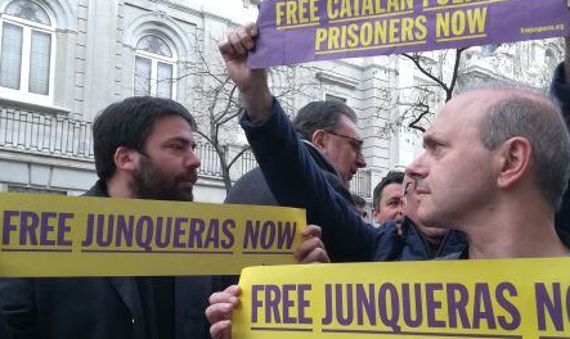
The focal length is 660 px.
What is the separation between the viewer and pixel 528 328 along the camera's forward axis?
4.75 ft

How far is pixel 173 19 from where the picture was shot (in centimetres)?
1568

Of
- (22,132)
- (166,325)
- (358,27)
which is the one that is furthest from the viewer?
(22,132)

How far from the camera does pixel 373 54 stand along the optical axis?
200cm

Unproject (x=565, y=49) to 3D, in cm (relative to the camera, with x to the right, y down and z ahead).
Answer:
(82, -35, 193)

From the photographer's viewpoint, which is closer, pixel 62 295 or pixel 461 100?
pixel 461 100

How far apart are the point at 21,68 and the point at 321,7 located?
1285 cm

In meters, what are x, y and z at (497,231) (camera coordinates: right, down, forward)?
(0.54, 0.16, 1.66)

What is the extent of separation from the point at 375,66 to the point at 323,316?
18092 millimetres

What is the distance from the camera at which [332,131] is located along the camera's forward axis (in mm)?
3283

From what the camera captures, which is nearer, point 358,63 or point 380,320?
point 380,320

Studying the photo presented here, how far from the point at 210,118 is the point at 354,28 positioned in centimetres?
1246

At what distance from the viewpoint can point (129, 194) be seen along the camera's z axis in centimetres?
260

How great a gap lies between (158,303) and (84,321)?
0.28m

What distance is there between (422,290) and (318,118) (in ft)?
5.96

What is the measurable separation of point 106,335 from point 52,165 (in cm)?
1181

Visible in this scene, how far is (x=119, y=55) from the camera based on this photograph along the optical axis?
577 inches

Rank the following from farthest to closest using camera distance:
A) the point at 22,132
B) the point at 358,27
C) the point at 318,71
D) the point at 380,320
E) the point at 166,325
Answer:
1. the point at 318,71
2. the point at 22,132
3. the point at 166,325
4. the point at 358,27
5. the point at 380,320

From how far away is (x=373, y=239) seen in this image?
2.62 m

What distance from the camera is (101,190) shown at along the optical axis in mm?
2688

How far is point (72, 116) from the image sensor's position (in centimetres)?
1396

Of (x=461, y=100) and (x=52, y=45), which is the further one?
(x=52, y=45)

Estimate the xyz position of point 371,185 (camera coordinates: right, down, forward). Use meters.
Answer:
(2.54, 0.47, 19.45)
